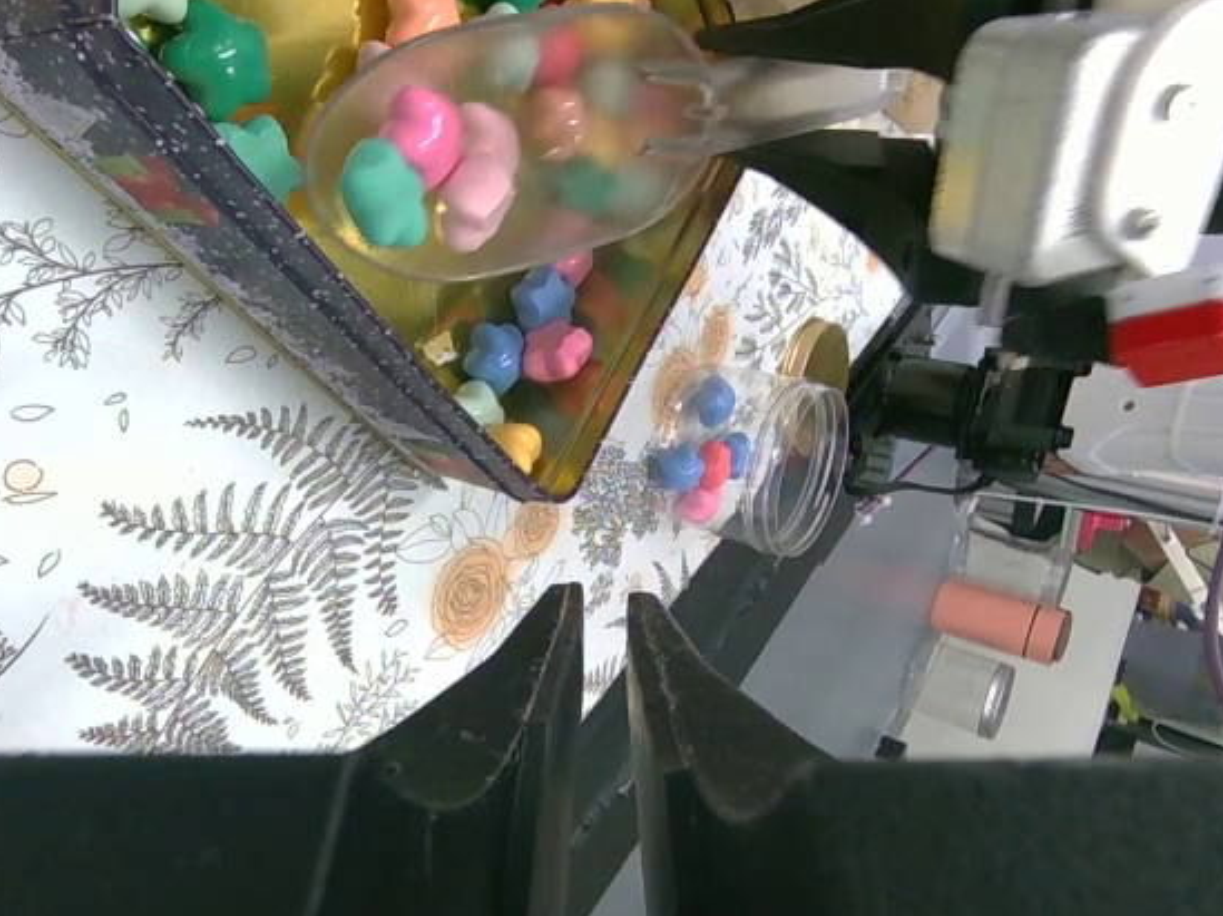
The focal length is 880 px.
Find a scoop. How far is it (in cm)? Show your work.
Location: (620, 110)
Endpoints: (558, 8), (633, 232)
Apparent size = √((633 - 558)² + (232 - 8)²) = 236 px
Real size ≈ 5.8 cm
Distance from the camera = focal length × real size / apparent size = 880 × 5.8 / 236 = 21.6 cm
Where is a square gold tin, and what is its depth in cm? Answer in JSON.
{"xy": [368, 328], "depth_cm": 19.2}
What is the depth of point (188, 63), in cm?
18.2
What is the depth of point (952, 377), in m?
0.615
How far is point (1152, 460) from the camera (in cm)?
51.1
